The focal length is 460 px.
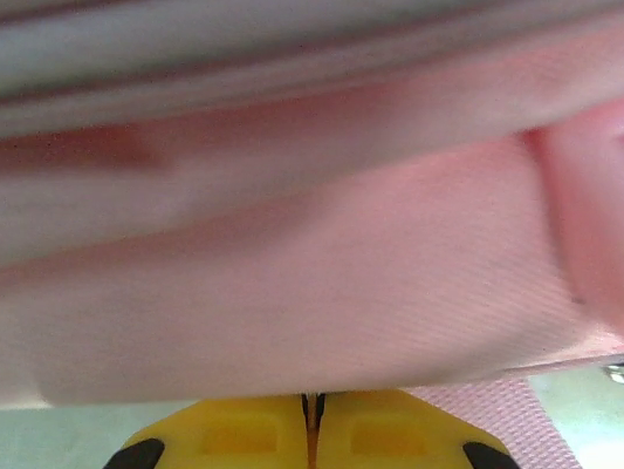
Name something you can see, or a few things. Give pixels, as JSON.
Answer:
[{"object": "student bag", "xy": [329, 278]}]

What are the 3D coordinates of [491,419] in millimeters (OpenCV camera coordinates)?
(40, 41, 103)

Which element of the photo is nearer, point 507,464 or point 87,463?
point 507,464

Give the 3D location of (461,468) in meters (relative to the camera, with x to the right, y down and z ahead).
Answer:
(0.019, 0.030, 0.059)

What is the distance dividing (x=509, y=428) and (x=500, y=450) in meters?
0.047

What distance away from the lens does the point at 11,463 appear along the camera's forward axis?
4.17 inches

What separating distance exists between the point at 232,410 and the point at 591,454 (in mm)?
86

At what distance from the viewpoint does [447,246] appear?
0.071m

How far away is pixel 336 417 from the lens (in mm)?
71

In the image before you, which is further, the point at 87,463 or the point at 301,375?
the point at 87,463

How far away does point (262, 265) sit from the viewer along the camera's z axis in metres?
0.072

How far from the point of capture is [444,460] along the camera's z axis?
0.199 feet

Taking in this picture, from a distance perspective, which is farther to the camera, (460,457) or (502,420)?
(502,420)

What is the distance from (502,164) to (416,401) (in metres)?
0.041

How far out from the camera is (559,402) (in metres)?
0.107

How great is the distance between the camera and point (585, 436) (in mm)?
107

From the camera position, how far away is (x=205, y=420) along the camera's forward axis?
0.071 meters
